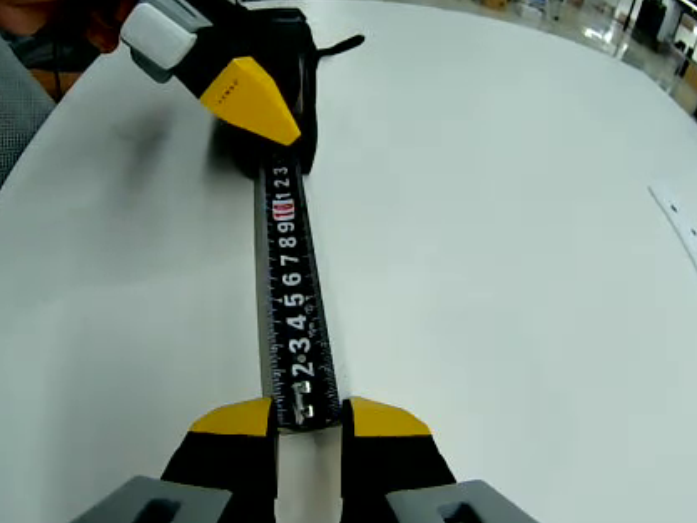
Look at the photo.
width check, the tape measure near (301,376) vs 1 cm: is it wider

Yes.

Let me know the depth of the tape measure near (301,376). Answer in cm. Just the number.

11.5

